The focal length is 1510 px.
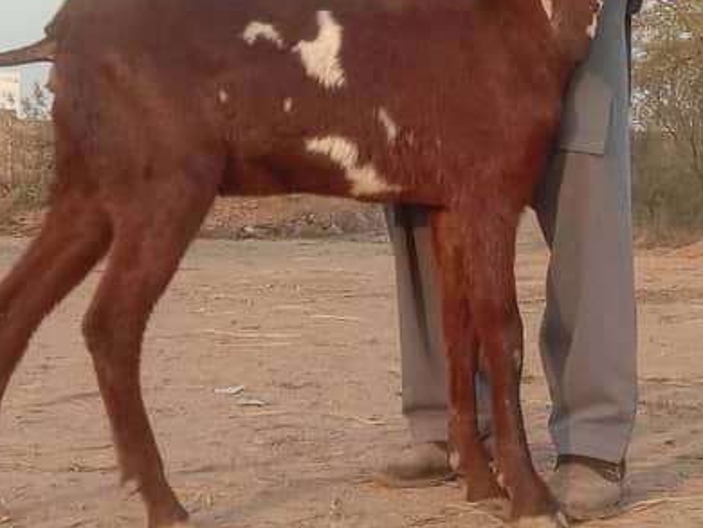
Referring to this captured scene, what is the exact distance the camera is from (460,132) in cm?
367

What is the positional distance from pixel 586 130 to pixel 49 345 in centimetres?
381

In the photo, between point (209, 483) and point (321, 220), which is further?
point (321, 220)

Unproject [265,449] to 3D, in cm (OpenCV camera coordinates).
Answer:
(-26, 56, 459)

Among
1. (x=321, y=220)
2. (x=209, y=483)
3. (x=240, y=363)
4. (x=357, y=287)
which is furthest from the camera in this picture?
(x=321, y=220)

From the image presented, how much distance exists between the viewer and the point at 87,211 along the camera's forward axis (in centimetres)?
374

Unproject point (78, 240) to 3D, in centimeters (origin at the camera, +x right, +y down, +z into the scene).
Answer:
(-67, -6, 376)

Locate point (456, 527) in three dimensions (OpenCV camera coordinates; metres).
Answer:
(0.25, 0.64, 3.64)

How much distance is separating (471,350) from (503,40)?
82 cm

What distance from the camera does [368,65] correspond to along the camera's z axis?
3.65 m

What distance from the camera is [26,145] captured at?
20.1 m

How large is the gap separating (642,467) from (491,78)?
52.1 inches

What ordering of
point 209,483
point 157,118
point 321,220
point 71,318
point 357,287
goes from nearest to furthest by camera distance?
point 157,118 < point 209,483 < point 71,318 < point 357,287 < point 321,220

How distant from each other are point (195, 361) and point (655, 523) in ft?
10.7

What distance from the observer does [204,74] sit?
352cm

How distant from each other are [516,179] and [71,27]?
1118 mm

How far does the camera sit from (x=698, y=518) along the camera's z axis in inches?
143

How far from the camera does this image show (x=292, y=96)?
3.59 metres

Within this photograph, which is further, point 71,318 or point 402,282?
point 71,318

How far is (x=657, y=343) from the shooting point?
24.1 ft

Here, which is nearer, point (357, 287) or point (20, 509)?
point (20, 509)

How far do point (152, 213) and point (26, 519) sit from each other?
33.2 inches

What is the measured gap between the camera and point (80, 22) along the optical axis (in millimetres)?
3555
